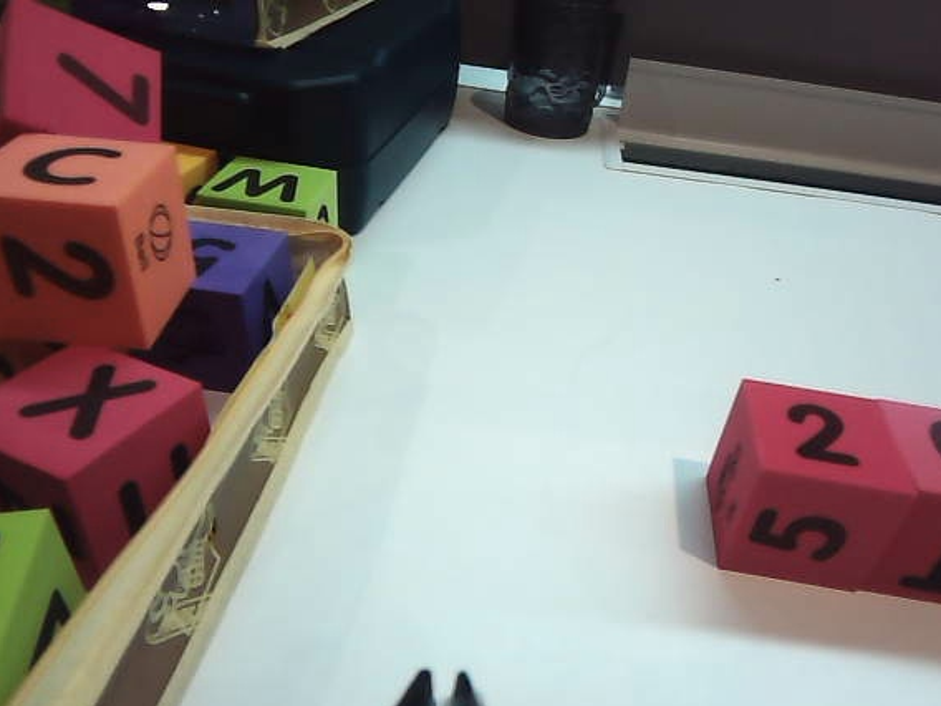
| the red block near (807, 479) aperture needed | 7.4 cm. |
